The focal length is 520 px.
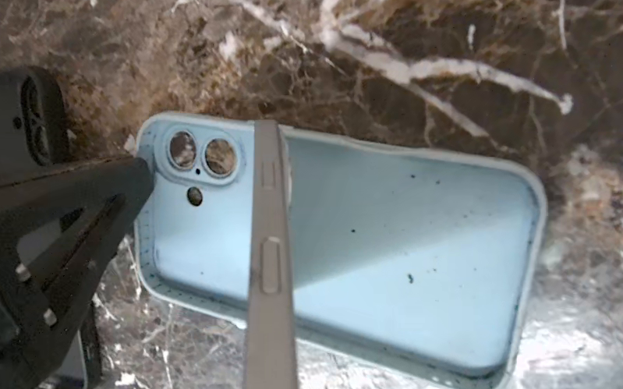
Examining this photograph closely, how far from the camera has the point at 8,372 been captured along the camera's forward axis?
0.441 feet

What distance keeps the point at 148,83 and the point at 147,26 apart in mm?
21

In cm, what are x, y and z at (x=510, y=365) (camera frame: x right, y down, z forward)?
(6.5, 5.3, 17.7)

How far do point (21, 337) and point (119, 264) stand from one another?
7.6 cm

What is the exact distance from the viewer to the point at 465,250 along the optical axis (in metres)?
0.179

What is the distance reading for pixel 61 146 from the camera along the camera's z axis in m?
0.226

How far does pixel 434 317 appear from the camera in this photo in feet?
0.611

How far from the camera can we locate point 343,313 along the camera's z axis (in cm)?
19.7

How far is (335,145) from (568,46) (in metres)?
0.076

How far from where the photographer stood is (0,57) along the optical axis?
9.45 inches

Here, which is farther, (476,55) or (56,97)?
(56,97)

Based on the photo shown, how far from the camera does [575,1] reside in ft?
0.514

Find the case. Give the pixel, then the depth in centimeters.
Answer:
(408, 251), 18.7 centimeters

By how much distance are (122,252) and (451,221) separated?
143 millimetres

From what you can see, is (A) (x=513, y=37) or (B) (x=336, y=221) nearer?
(A) (x=513, y=37)

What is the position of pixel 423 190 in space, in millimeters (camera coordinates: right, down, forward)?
(38, -1, 182)

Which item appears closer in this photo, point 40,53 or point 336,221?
point 336,221

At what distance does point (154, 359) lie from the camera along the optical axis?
23.5 centimetres

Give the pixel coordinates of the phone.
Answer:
[272, 300]
